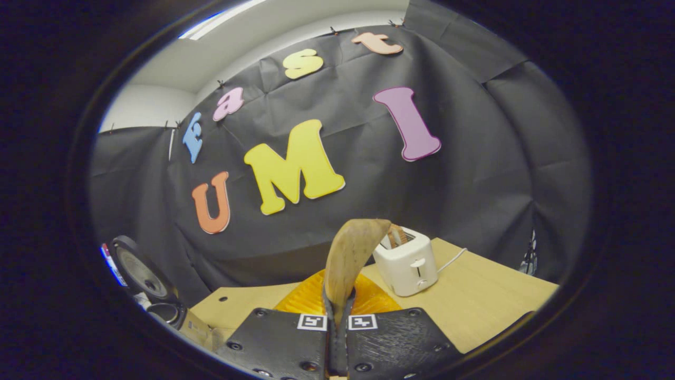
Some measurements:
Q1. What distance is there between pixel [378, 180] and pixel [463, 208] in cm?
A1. 34.6cm

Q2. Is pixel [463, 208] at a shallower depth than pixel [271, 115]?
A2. Yep

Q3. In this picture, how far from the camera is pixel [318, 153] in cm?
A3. 57.6cm

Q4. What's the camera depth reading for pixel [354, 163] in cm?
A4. 55.3cm

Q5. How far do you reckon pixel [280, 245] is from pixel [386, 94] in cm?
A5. 76.3cm

